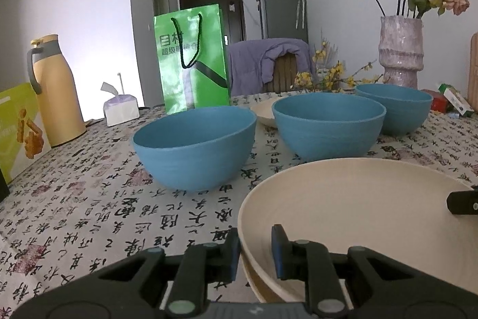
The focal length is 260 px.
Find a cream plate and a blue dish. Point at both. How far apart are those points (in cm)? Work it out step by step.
Cream plate: at (386, 206), depth ~ 21.8 cm
Blue dish: at (192, 150), depth ~ 23.6 cm
Gap across the image ~ 19.0 cm
Depth gap = 23.6 - 21.8 = 1.8 cm
Distance = sqrt(gap across the image**2 + depth gap**2) = sqrt(19.0**2 + 1.8**2) = 19.1 cm
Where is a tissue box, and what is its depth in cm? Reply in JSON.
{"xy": [120, 109], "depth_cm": 65.3}
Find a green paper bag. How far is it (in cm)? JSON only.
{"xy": [190, 44], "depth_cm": 59.3}
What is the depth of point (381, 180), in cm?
24.1
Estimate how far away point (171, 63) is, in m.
0.610
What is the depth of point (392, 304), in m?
0.053
